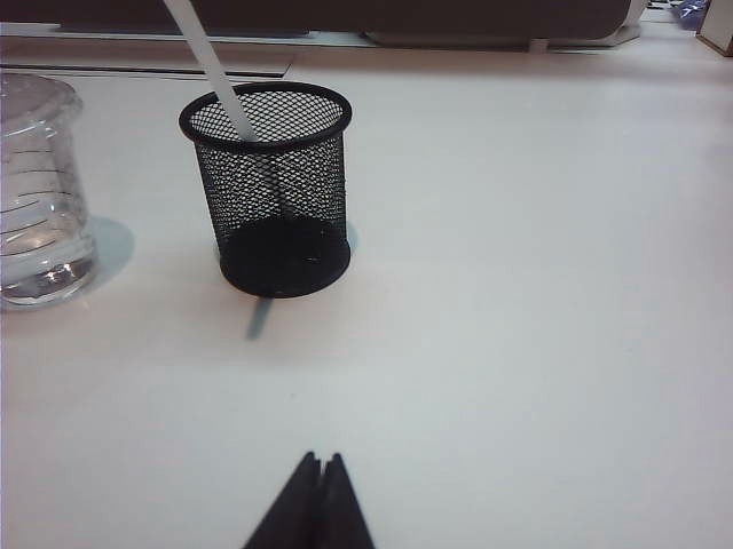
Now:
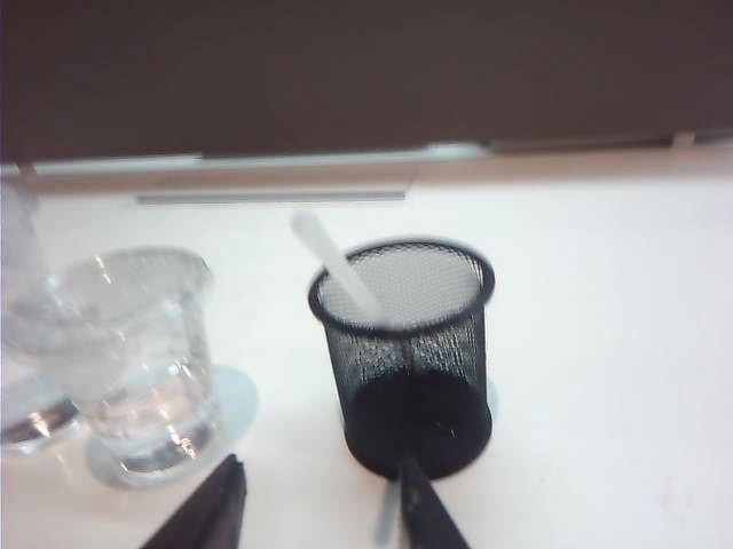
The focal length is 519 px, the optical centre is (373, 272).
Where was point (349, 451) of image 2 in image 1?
[224, 277]
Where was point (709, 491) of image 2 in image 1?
[513, 292]
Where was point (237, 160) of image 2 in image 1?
[100, 33]
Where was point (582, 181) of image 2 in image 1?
[449, 74]
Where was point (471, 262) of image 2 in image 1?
[333, 102]
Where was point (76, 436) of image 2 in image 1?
out of view
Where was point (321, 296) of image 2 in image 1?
[192, 119]
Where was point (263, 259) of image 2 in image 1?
[134, 126]
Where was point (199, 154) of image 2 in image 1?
[57, 24]
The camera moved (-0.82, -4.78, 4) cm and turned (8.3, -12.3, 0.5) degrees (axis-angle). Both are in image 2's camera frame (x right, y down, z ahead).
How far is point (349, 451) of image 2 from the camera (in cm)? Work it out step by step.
Match in image 1: (224, 277)
Lens distortion: small
Without the rotation = (224, 277) rotated by (-8.3, 12.3, -0.5) degrees = (339, 352)
Disparity in y = 352 - 451 = -99 px
Pixels from centre = 352 - 272 = 80 px
Depth = (focal length · move down - pixels from centre · move ahead) / disparity = (519 · (-4.78) - 80 · 4) / (-99) = (-2480.82 - 320) / (-99) = -2800.82 / (-99) = 28.3 cm
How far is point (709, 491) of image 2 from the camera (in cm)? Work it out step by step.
Match in image 1: (513, 292)
Lens distortion: small
Without the rotation = (513, 292) rotated by (-8.3, 12.3, -0.5) degrees = (646, 372)
Disparity in y = 372 - 491 = -119 px
Pixels from centre = 372 - 272 = 100 px
Depth = (focal length · move down - pixels from centre · move ahead) / disparity = (519 · (-4.78) - 100 · 4) / (-119) = (-2480.82 - 400) / (-119) = -2880.82 / (-119) = 24.2 cm
